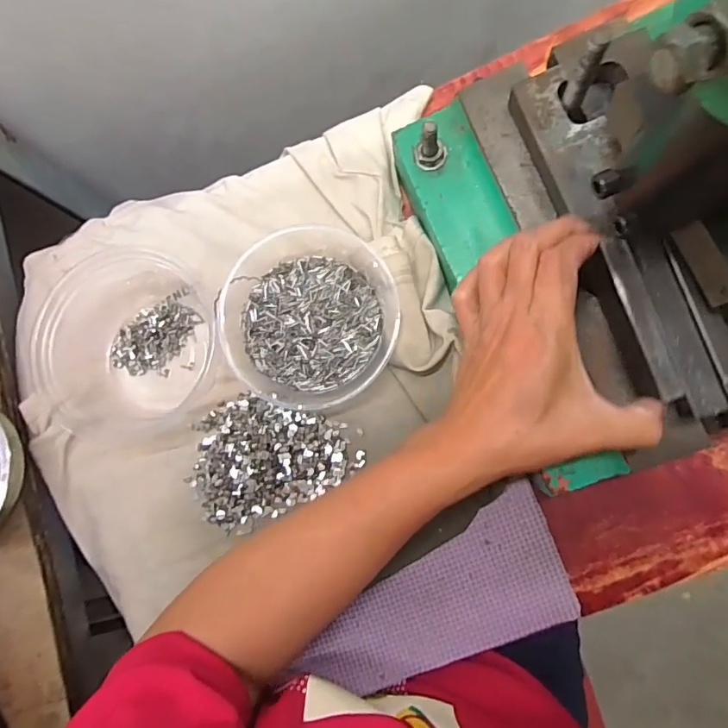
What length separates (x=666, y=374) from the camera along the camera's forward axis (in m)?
0.244

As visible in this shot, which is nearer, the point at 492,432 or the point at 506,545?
the point at 492,432

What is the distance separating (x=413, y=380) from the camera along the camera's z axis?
34.6cm

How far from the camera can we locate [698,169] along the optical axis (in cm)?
20.9

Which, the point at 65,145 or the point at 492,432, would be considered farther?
the point at 65,145

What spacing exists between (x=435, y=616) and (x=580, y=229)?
0.879 ft

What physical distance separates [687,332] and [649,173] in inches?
3.12

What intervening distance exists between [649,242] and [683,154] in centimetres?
4.7

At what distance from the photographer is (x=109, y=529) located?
0.386 metres

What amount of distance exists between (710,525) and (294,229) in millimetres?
356

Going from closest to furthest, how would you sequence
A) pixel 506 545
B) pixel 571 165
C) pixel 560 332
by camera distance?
pixel 560 332 < pixel 571 165 < pixel 506 545

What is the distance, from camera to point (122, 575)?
37.7 centimetres

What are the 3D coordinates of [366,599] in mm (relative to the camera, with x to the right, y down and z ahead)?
(2, 167, 354)

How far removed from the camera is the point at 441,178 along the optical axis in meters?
0.327

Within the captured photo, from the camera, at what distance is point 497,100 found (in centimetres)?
31.4

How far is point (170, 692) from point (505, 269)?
262 mm

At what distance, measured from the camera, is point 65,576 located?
1.264ft

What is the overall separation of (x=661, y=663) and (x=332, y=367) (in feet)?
3.396

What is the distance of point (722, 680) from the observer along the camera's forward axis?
96.4 cm

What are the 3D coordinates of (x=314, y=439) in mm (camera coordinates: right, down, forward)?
(-36, 54, 361)

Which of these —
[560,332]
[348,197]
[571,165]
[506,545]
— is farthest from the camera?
[348,197]

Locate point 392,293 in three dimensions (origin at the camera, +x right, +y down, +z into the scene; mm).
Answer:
(19, -46, 329)

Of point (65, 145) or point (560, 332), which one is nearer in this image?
point (560, 332)
